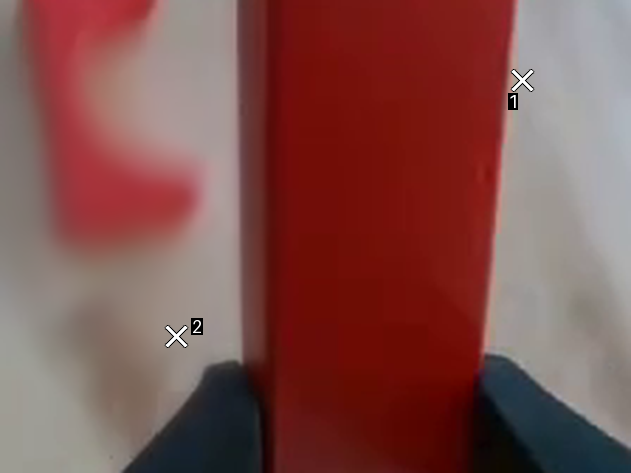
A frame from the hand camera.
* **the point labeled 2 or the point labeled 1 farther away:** point labeled 1
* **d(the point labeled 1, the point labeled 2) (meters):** 0.123
